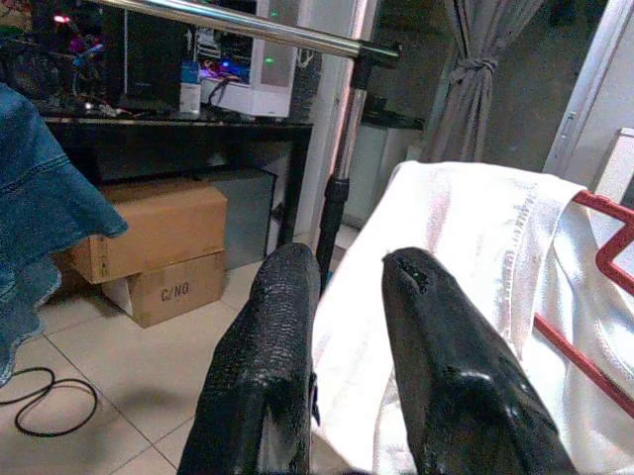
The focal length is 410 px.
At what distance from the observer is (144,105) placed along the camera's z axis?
103.1 centimetres

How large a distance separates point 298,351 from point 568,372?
290mm

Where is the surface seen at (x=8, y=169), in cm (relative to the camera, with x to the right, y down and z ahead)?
(-35.6, -8.0, 45.5)

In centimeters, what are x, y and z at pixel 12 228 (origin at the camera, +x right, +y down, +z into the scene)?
(-36.7, -1.4, 47.5)

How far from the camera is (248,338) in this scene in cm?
6.3

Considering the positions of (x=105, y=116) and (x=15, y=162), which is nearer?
(x=15, y=162)

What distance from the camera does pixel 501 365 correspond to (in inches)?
2.40

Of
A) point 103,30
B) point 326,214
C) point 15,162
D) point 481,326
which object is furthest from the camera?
point 103,30

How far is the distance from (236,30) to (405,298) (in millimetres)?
432

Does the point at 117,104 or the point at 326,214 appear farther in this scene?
the point at 117,104

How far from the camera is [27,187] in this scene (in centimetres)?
47.9

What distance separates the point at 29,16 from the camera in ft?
3.52

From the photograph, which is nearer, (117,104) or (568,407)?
(568,407)

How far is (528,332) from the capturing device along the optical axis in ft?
0.86

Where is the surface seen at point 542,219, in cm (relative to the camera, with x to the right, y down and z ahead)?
(14.6, -1.4, 26.4)

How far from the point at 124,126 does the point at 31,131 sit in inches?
22.21

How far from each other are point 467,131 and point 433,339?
1461mm

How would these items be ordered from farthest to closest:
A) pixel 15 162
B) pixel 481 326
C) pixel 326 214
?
pixel 326 214 → pixel 15 162 → pixel 481 326

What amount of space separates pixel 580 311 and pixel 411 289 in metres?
0.25

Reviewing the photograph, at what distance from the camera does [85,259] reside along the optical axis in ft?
3.58

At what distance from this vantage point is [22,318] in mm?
521

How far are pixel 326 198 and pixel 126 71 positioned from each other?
694 millimetres

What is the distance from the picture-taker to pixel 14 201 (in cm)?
47.1
